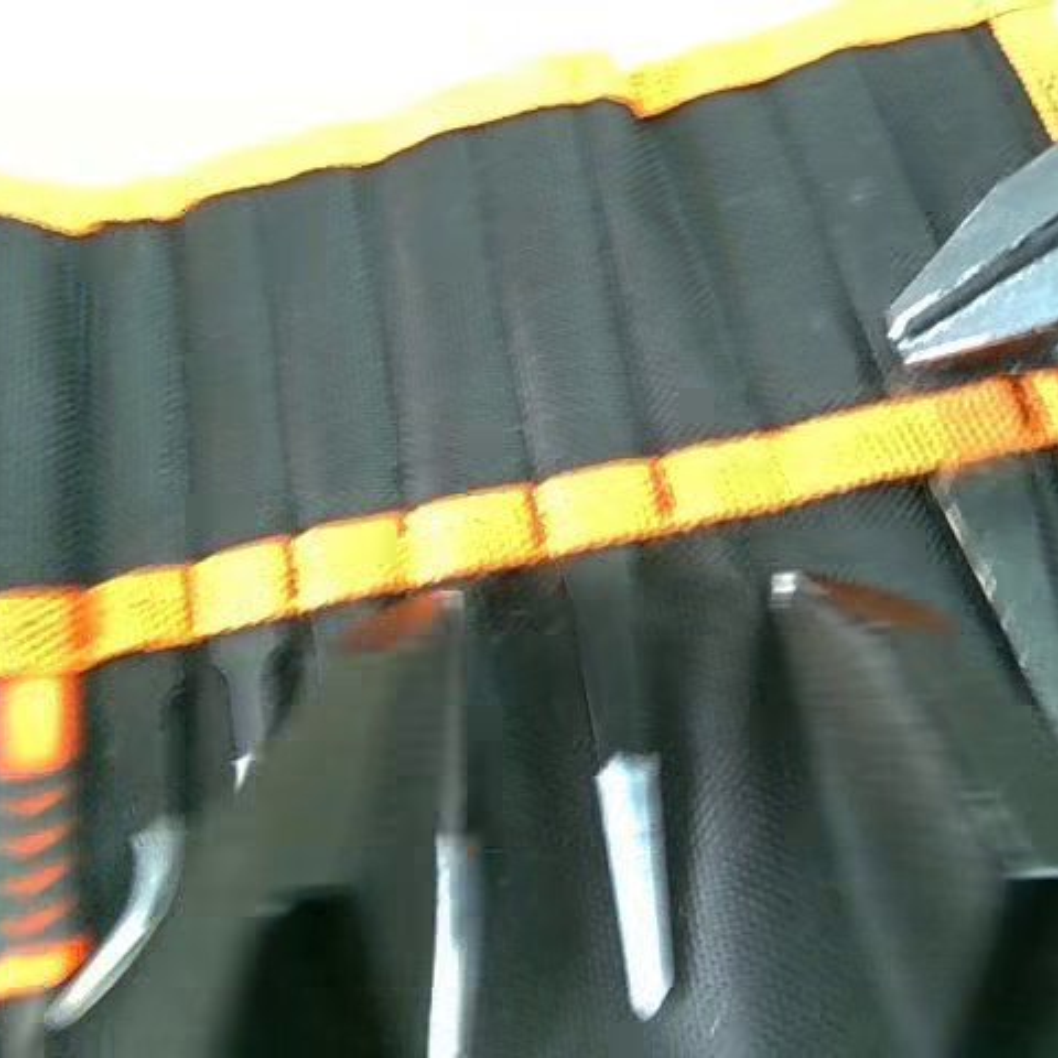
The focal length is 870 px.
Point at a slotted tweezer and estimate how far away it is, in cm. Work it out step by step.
Location: (631, 884)
Endpoints: (597, 553), (653, 1015)
Span in the image = √((653 - 597)² + (1015 - 553)²) = 465 px
Real span ≈ 5.1 cm
Depth = focal length × real span / span in the image = 870 × 5.1 / 465 = 9.5 cm
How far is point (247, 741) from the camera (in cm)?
10.2
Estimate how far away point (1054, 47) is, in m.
0.127
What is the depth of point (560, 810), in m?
0.099
